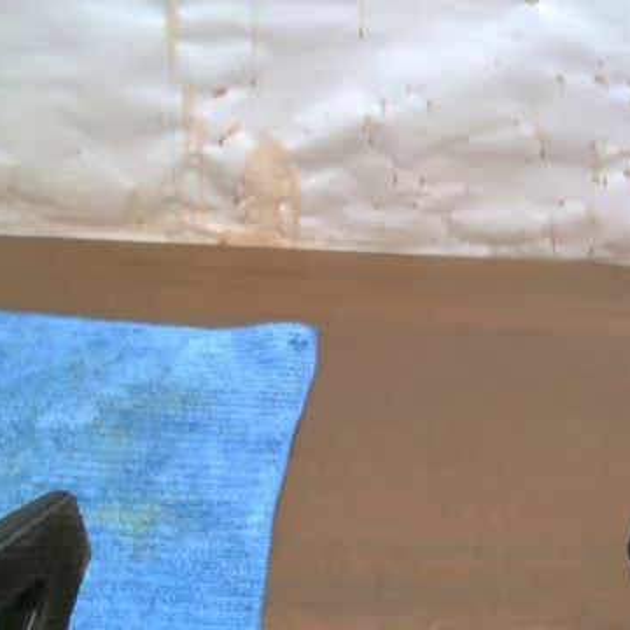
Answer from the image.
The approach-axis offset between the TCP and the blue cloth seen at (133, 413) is 8.7 inches.
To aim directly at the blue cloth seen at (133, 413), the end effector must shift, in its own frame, down.
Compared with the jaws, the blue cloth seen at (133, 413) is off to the left.
